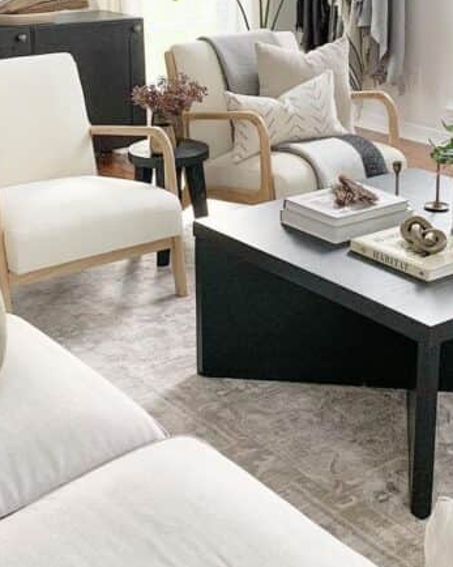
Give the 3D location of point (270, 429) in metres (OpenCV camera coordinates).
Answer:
(0.11, 0.37, 2.77)

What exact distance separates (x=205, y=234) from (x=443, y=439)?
0.81 m

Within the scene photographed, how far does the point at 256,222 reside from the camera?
2.95m

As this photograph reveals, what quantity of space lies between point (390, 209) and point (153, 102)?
1.20 meters

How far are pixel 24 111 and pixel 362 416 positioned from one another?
1542mm

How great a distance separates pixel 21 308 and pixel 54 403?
5.41 ft

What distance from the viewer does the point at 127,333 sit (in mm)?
3351

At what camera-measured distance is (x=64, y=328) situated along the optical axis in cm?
340

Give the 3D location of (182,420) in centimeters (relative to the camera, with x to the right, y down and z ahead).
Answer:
(-12, 35, 282)

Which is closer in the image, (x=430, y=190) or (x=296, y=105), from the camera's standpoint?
(x=430, y=190)

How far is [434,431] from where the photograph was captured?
7.77 ft

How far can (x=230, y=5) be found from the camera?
6092 millimetres

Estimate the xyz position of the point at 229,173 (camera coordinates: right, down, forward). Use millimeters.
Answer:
(10, -409, 3903)

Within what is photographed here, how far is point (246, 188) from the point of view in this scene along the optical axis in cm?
386

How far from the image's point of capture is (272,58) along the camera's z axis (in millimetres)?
4091

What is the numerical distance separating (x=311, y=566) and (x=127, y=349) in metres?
1.75

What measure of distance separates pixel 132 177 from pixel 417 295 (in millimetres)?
2961

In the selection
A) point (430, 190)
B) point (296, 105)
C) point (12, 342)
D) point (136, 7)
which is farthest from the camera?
point (136, 7)

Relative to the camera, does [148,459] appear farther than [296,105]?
No

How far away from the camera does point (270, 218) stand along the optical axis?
118 inches

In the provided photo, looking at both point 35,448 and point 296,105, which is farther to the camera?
point 296,105

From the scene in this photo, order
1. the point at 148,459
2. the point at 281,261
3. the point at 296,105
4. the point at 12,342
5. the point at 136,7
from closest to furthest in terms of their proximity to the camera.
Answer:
the point at 148,459
the point at 12,342
the point at 281,261
the point at 296,105
the point at 136,7

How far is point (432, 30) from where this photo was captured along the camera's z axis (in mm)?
5624
